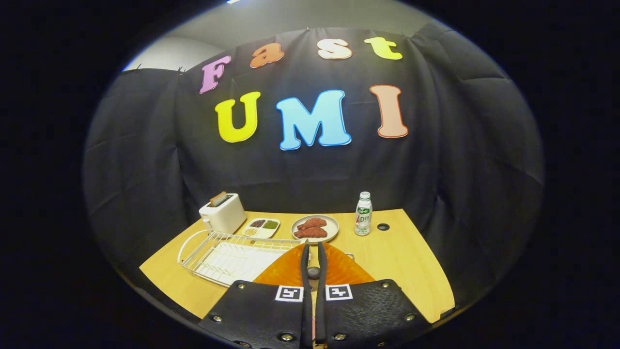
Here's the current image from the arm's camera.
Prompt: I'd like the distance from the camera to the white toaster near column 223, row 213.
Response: Somewhere near 0.572 meters.

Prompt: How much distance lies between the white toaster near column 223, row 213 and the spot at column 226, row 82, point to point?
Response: Best guess: 0.845 meters.

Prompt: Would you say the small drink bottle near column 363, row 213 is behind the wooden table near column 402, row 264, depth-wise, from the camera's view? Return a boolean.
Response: True

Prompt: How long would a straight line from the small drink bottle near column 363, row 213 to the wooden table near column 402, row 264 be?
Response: They're about 0.245 meters apart.

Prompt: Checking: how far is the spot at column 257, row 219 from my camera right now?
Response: 0.731 meters from the camera.

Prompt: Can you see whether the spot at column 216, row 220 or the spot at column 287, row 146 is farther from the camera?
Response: The spot at column 287, row 146, it's more distant.

